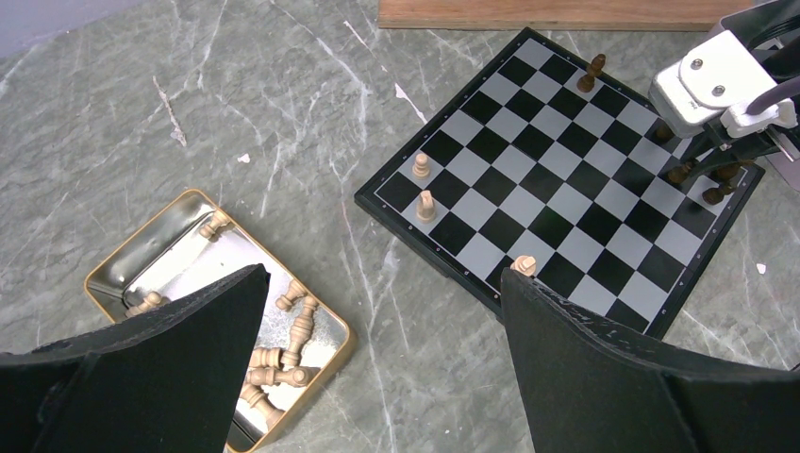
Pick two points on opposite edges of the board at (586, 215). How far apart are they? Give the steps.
Physical size ~ 28.0 cm
Edges: (432, 119), (695, 283)
Size in the image = sqrt((695 - 432)**2 + (283 - 119)**2) = 310 px
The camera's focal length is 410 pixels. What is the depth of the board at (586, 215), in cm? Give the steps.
Distance from the camera = focal length * physical size / size in the image = 410 * 28.0 / 310 = 37.0 cm
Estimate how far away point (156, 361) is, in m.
0.08
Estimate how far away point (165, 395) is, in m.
0.09
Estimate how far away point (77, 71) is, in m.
0.45
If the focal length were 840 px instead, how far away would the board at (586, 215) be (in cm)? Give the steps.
Distance from the camera = focal length * physical size / size in the image = 840 * 28.0 / 310 = 75.9 cm
